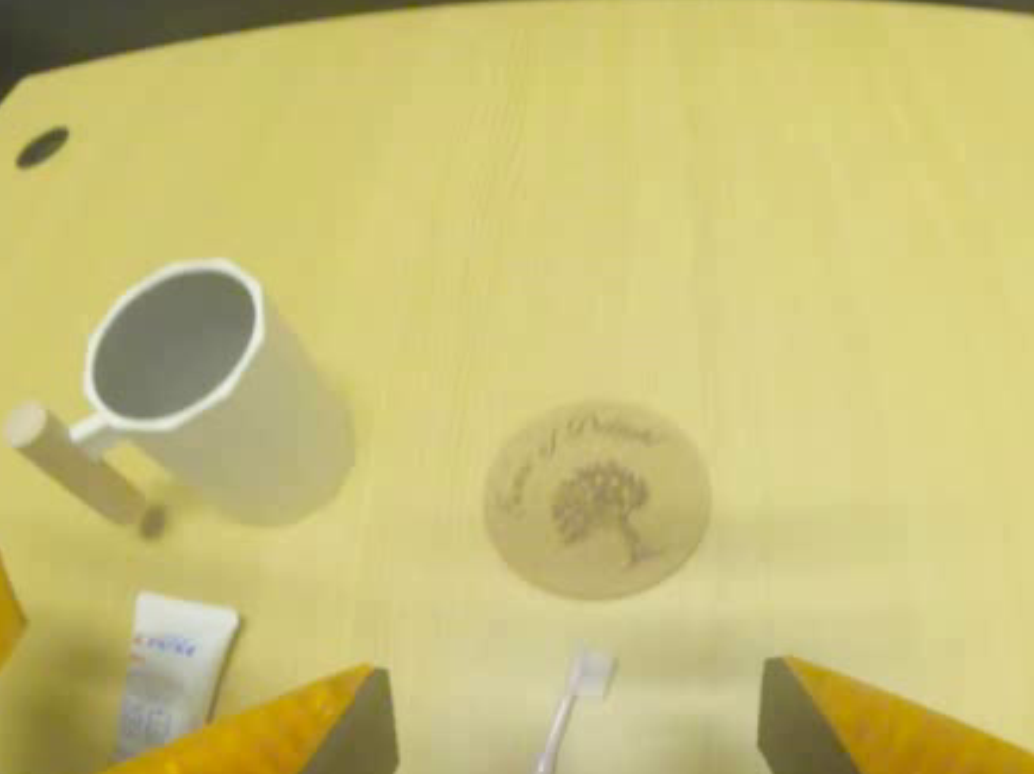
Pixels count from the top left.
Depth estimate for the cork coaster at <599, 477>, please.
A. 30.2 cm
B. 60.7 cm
A
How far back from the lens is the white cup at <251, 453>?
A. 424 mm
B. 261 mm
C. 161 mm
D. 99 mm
B
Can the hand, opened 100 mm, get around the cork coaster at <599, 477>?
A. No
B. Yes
B
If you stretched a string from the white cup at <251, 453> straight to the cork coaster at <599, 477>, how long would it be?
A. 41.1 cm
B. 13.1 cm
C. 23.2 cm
B
